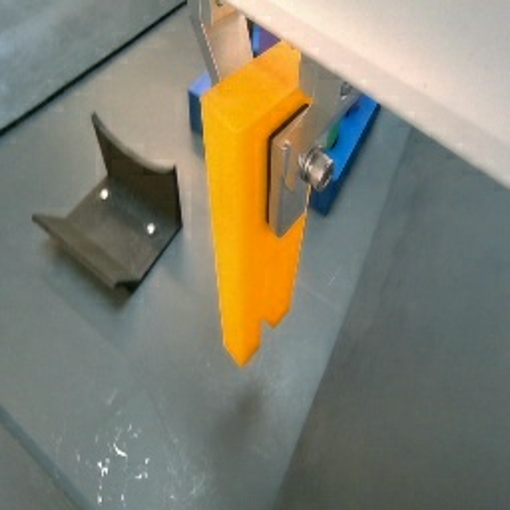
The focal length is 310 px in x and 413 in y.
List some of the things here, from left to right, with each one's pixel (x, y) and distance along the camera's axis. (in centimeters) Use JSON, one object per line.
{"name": "black curved bracket", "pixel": [122, 228], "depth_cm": 37.3}
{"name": "blue plastic block", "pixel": [194, 94], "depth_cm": 43.6}
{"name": "blue plastic block", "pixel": [357, 122], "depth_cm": 42.6}

